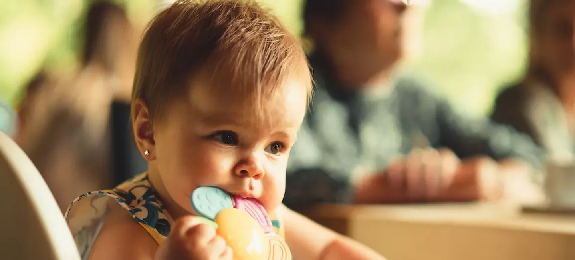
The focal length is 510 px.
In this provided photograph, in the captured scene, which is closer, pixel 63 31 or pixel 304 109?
pixel 304 109

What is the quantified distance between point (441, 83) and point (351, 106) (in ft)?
1.83

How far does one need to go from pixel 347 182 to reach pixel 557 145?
3.19ft

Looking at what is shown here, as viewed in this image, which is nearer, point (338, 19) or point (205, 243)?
point (205, 243)

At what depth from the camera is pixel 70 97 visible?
3.64 feet

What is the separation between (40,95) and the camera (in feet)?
3.65

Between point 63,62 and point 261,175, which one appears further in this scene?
point 63,62

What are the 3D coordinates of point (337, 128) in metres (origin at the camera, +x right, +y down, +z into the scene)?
(0.12, 0.00, 1.24)

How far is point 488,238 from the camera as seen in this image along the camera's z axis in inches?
28.9

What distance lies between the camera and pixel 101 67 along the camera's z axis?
1.16 metres

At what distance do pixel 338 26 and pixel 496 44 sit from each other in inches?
31.2

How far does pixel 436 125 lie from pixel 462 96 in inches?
11.2

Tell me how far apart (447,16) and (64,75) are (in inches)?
48.4

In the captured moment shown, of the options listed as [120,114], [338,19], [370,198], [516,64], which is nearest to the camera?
[120,114]

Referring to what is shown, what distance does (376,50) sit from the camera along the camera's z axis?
1.34 meters

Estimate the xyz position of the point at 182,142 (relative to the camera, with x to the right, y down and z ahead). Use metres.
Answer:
(-0.09, 0.01, 0.46)

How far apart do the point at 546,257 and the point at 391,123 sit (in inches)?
29.3

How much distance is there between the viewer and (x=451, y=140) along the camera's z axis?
1.51 metres

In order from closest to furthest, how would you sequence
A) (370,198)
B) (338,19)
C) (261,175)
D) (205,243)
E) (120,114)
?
(205,243), (261,175), (120,114), (370,198), (338,19)

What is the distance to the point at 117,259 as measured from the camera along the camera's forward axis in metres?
0.44

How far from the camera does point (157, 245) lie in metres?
0.46

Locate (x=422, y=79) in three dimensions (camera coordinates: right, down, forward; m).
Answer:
(0.42, -0.16, 1.60)

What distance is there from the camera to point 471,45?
1.79m
